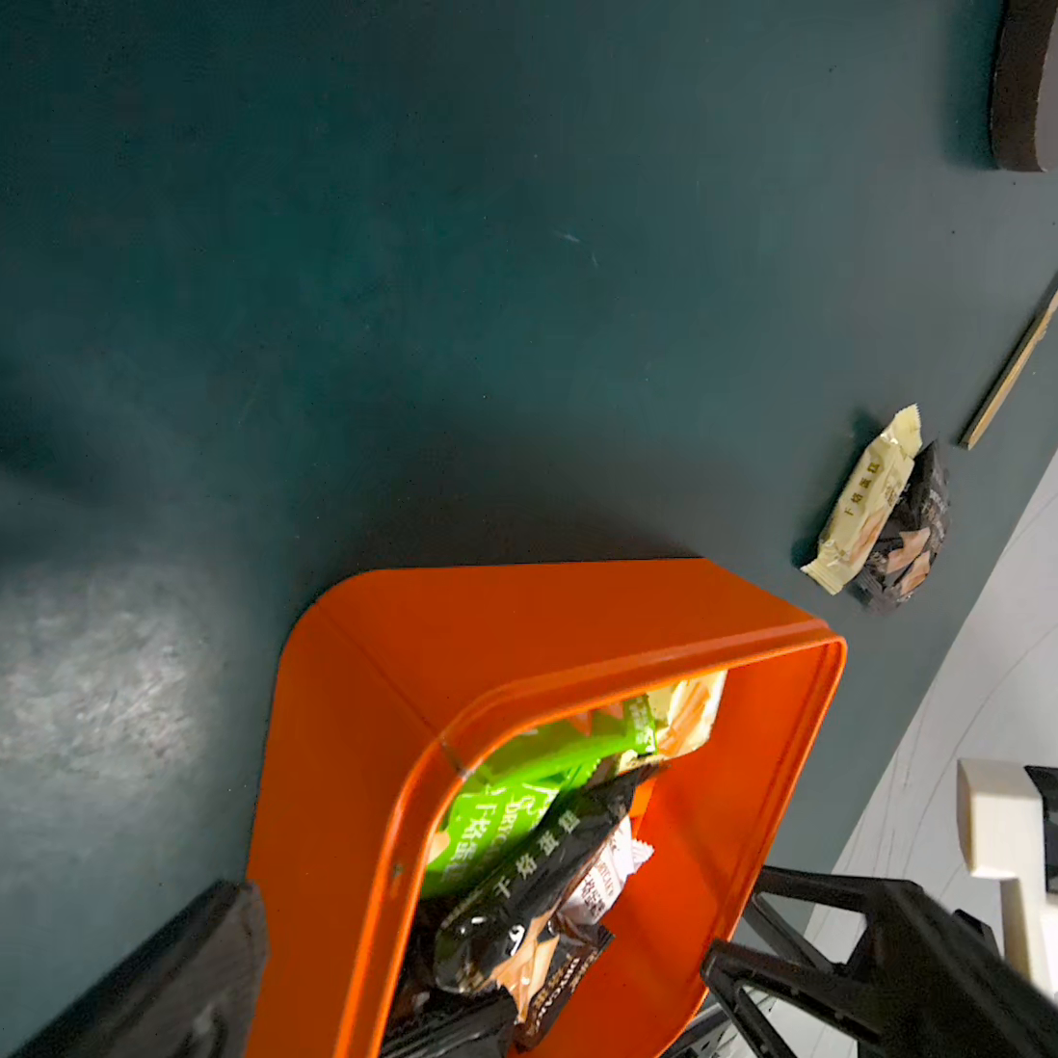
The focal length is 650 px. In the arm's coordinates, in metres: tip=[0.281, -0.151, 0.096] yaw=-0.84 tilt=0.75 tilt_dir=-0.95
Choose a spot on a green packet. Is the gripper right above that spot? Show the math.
Green packet: at (547, 760)
Going straight down, the gripper lands at: (457, 806)
Gap right in the picture ≈ 0.037 m
Gap up in the picture ≈ -0.032 m, ignoring height (the point only appears above the landing spot because of the viewpoint)
Picture right, in the arm's axes = (cos(yaw), sin(yaw)) = (cos(-0.84), sin(-0.84)) = (0.667, -0.745)
Picture up, in the arm's axes = (-sin(yaw), cos(yaw)) = (0.745, 0.667)
Move = gap right * picture right + gap up * picture up = 0.037 * (0.667, -0.745) + (-0.032) * (0.745, 0.667) = (0.001, -0.049) m
New position = tip + move = (0.281, -0.151) + (0.001, -0.049) = (0.282, -0.200) m
Length of the move = sqrt(0.001^2 + (-0.049)^2) = 0.049 m
Lined up (within 0.02 m)? 0.049 >= 0.02, so no
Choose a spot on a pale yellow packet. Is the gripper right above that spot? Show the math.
Pale yellow packet: at (875, 488)
Going straight down, the gripper lands at: (457, 806)
Gap right in the picture ≈ 0.263 m
Gap up in the picture ≈ -0.041 m, ignoring height (the point only appears above the landing spot because of the viewpoint)
Picture right, in the arm's axes = (cos(yaw), sin(yaw)) = (cos(-0.84), sin(-0.84)) = (0.667, -0.745)
Picture up, in the arm's axes = (-sin(yaw), cos(yaw)) = (0.745, 0.667)
Move = gap right * picture right + gap up * picture up = 0.263 * (0.667, -0.745) + (-0.041) * (0.745, 0.667) = (0.145, -0.223) m
New position = tip + move = (0.281, -0.151) + (0.145, -0.223) = (0.426, -0.374) m
Length of the move = sqrt(0.145^2 + (-0.223)^2) = 0.266 m
Lined up (within 0.02 m)? 0.266 >= 0.02, so no
